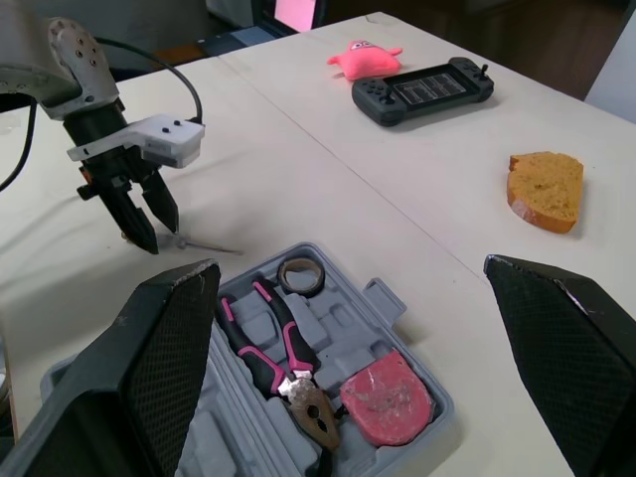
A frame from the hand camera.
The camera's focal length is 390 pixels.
Comparing how far the point at (418, 433) and the point at (213, 302) are from the camera, the farther is the point at (418, 433).
The point at (174, 129) appears at a camera distance of 31.8 centimeters.
Of the point at (347, 229) and the point at (608, 115), the one farther from the camera is the point at (608, 115).
The straight-line distance between the point at (608, 115) and the point at (174, 129) is 67.4 centimeters.
In this photo, of the point at (431, 84) and the point at (54, 234), the more distant one is the point at (431, 84).
The direct distance between the point at (54, 234) and the point at (347, 229) works out to 30.3 centimeters.
